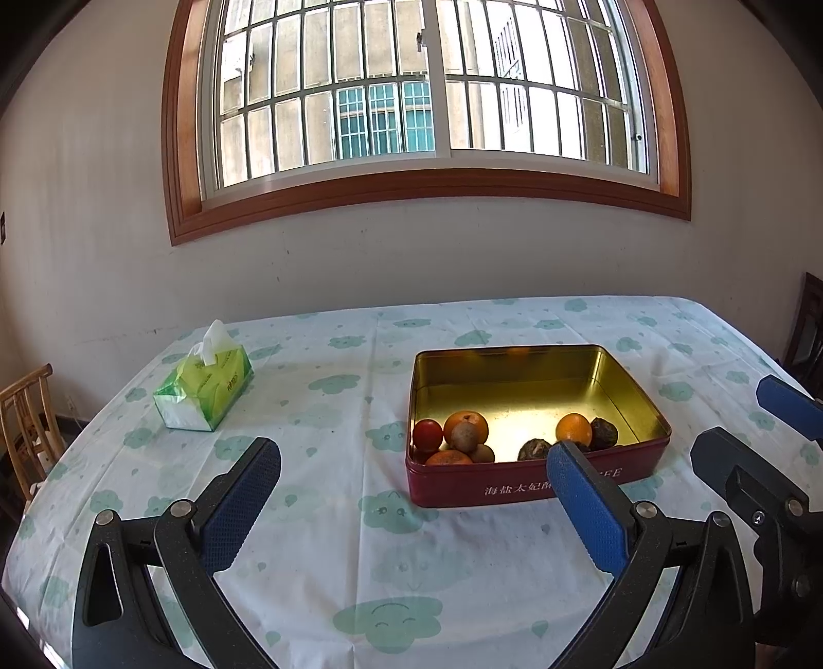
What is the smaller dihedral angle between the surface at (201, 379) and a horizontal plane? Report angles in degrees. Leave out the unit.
30
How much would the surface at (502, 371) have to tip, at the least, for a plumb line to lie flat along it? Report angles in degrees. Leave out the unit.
2
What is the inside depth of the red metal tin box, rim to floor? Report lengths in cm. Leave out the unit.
5
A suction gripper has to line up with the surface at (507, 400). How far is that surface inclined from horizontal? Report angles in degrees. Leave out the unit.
2
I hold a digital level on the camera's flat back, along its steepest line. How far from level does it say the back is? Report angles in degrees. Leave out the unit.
65
